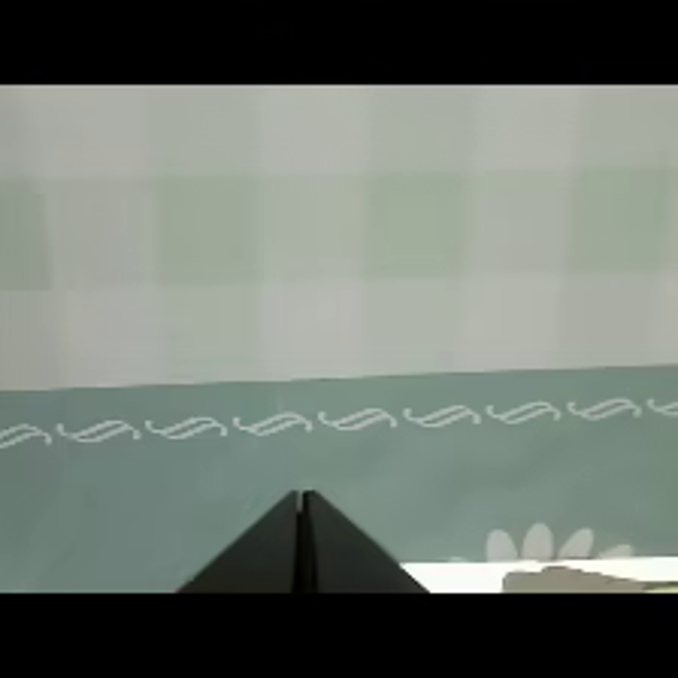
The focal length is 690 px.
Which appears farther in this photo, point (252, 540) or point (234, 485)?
point (234, 485)

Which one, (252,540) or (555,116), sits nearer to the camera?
(252,540)

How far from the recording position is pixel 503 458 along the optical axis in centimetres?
32.1

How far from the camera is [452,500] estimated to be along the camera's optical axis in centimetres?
32.4

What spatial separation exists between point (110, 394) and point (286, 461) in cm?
8.2

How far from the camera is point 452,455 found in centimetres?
31.8

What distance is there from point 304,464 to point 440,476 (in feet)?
0.210

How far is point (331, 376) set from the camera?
300 mm

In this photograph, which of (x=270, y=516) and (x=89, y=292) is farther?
(x=89, y=292)

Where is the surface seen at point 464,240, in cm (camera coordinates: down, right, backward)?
(-5.6, 7.0, -28.6)

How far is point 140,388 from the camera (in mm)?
293

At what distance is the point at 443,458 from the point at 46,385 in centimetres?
17.7

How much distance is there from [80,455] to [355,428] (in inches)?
4.74

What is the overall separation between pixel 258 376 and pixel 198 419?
0.032 meters

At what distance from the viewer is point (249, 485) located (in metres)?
0.312

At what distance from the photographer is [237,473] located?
0.309 m

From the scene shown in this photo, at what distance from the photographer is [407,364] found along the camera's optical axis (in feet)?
0.989

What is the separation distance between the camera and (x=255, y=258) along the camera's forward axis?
279 mm

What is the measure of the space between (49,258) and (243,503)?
0.133 m

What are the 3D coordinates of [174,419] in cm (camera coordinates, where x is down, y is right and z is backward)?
(1.8, -5.2, -29.9)

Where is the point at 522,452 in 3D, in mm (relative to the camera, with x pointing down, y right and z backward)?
(35, 105, -321)
